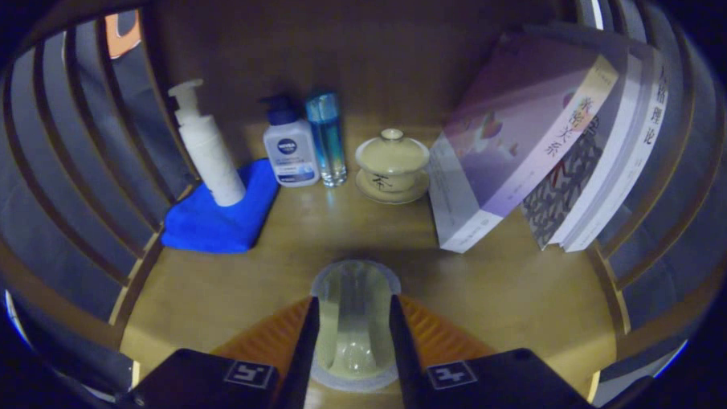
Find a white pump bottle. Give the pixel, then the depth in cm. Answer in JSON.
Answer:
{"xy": [207, 145], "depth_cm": 23.4}

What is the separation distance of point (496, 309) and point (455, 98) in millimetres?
255

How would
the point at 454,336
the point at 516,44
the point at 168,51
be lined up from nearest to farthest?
the point at 454,336, the point at 516,44, the point at 168,51

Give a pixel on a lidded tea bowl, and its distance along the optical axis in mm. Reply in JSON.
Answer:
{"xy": [392, 165], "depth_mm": 252}

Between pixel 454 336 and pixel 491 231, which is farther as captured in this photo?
pixel 491 231

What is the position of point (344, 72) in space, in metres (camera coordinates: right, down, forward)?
(-0.020, -0.161, 0.242)

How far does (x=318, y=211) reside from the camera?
0.292m

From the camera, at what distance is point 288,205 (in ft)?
0.996

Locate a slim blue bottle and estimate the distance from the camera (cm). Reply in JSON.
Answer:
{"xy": [326, 137], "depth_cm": 26.6}

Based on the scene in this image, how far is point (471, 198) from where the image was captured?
20.7 cm

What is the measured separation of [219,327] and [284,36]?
33.4 centimetres

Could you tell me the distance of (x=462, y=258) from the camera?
22.8 cm

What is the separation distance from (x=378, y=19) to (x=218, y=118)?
0.783 ft

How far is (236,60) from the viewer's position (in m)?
0.222

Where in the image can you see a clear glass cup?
(354, 329)

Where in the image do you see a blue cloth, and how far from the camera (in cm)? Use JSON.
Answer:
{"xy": [222, 217], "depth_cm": 26.2}

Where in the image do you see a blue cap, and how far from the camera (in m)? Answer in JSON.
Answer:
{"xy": [282, 112], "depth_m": 0.248}

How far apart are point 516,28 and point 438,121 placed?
170 millimetres

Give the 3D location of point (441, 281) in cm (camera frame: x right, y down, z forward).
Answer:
(6.9, 7.8, 21.2)

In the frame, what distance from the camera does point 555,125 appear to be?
0.127m

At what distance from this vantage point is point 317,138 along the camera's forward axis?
270 millimetres

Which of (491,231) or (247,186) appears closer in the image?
(491,231)

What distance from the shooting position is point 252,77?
242 millimetres
